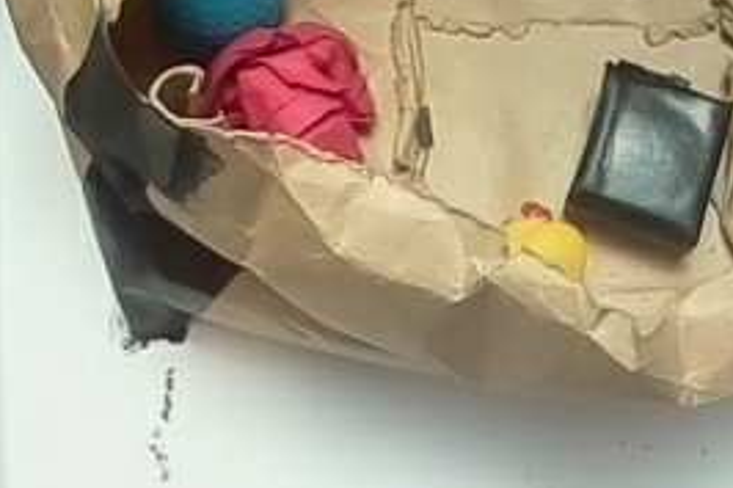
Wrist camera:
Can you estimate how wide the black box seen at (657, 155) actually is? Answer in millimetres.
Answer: Something like 41 mm.
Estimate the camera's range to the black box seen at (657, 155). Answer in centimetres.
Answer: About 27.5 cm from the camera.
